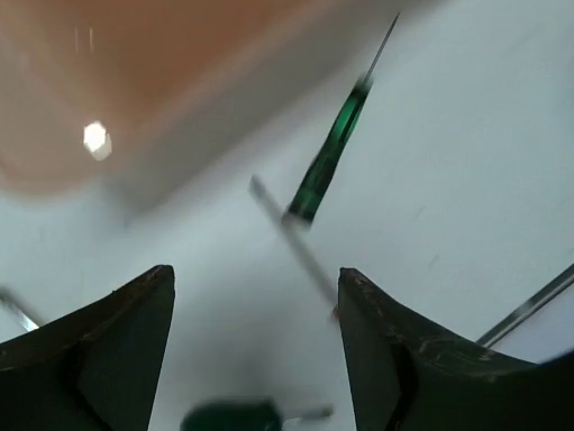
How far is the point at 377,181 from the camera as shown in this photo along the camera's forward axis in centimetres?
28.9

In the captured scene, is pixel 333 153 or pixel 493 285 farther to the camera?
pixel 493 285

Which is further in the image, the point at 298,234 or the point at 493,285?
the point at 493,285

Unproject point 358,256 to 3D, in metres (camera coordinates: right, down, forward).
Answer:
(0.047, 0.027, 0.288)

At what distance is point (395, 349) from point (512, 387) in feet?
0.124

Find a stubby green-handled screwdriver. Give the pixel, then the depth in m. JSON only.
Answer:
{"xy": [228, 429], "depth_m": 0.247}

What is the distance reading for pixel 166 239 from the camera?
26.3 centimetres

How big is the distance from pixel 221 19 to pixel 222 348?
201 mm

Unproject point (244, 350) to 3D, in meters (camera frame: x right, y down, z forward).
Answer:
(-0.027, 0.085, 0.275)

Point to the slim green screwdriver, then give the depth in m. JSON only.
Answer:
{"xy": [330, 156], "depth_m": 0.273}

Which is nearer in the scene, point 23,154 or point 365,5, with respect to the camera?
point 23,154

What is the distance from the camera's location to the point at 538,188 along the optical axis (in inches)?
12.34

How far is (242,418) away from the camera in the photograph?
25.3 cm

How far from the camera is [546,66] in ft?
1.020

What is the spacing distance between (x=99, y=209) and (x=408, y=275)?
20.0 centimetres

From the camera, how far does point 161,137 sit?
0.853 ft

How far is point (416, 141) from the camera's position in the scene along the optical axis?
29.3 centimetres

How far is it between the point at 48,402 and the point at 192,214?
0.665 ft

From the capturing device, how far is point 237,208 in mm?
271

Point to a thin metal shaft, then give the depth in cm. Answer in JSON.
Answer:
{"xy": [379, 53], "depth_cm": 28.6}
